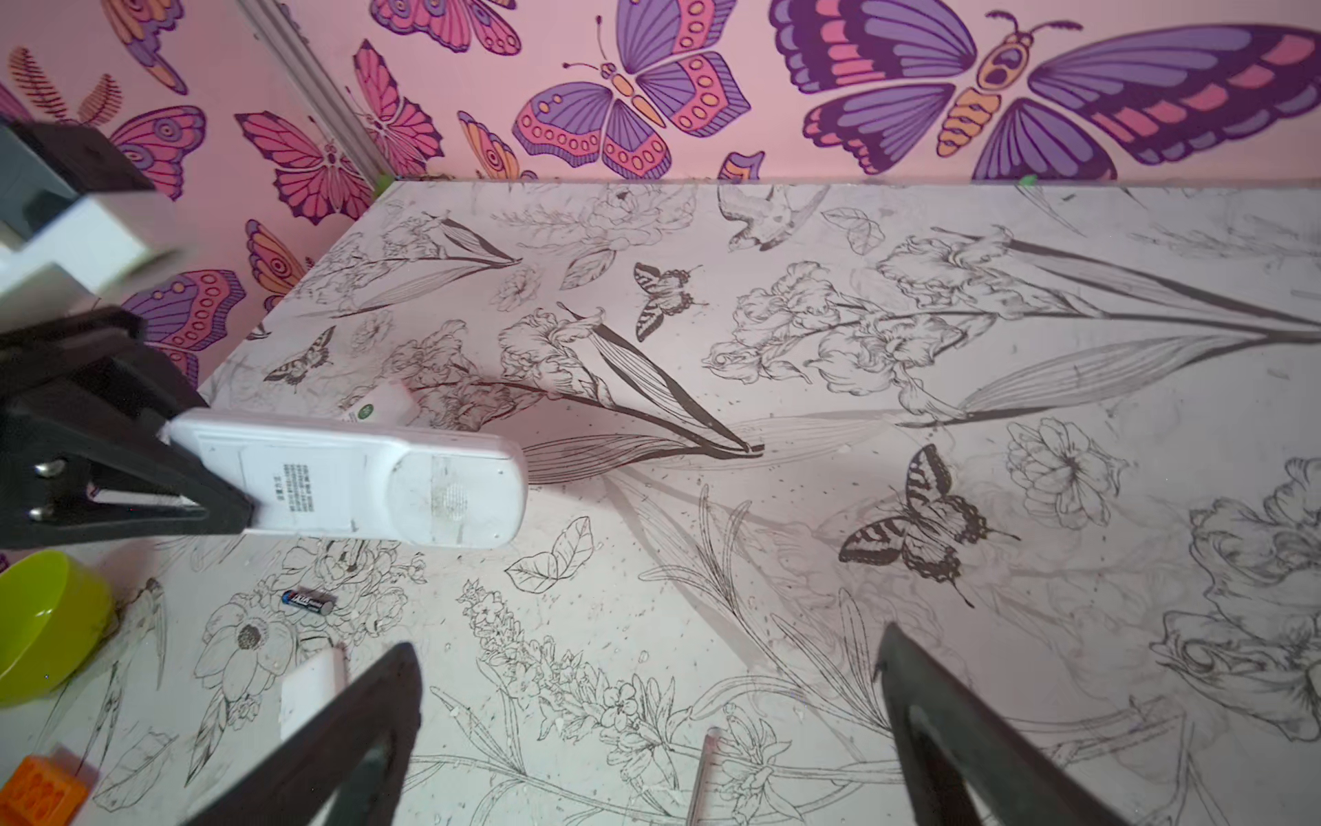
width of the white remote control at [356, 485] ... 0.054 m.
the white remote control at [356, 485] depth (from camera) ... 0.213 m.
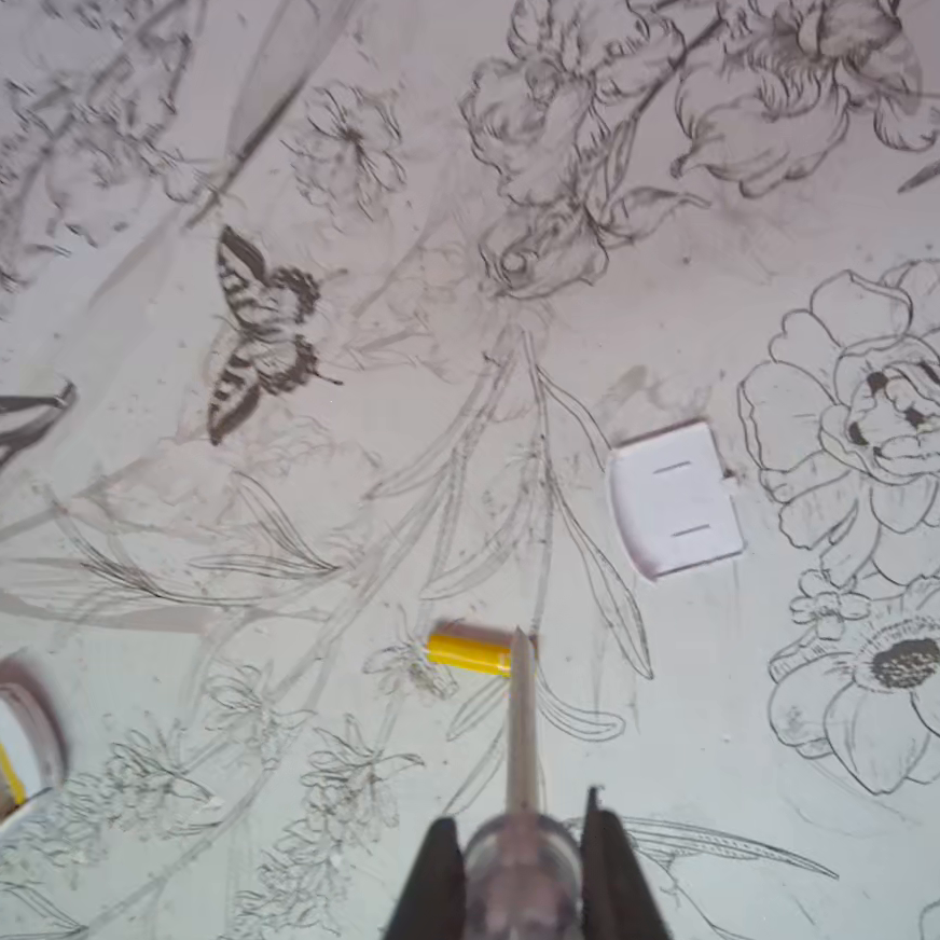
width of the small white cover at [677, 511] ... 0.044 m.
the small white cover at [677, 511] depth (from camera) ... 0.275 m.
